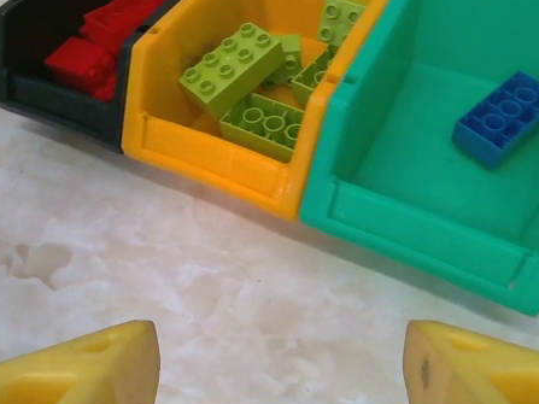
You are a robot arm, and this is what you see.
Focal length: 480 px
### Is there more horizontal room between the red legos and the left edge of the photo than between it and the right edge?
No.

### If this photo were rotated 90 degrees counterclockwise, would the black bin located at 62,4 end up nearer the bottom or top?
Bottom.

